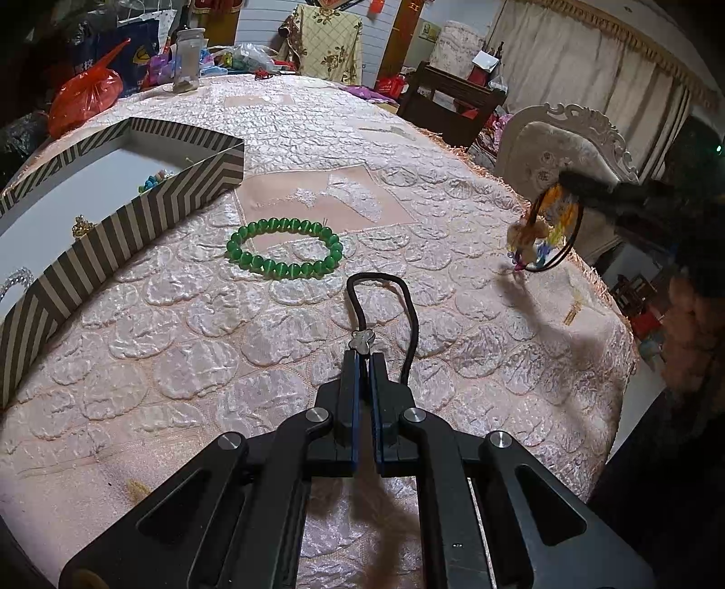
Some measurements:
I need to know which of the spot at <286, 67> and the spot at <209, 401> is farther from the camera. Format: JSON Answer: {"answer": "spot at <286, 67>"}
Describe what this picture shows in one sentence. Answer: A black gripper reaches toward a dark cord bracelet on a table with a pale textured cloth, near a beaded bracelet and an open striped box.
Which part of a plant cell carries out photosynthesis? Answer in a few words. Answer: The chloroplast
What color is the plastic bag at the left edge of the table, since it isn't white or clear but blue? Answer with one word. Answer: Red
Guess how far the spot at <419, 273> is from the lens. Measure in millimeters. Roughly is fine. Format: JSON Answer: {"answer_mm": 181}
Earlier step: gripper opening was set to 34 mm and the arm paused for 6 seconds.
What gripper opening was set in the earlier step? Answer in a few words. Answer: 34 mm
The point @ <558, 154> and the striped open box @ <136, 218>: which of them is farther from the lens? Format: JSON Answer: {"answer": "point @ <558, 154>"}
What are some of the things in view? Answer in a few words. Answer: Bracelets, striped box, gripper, tablecloth, chairs, red bag
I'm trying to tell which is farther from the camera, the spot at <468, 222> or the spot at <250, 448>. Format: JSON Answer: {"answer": "spot at <468, 222>"}
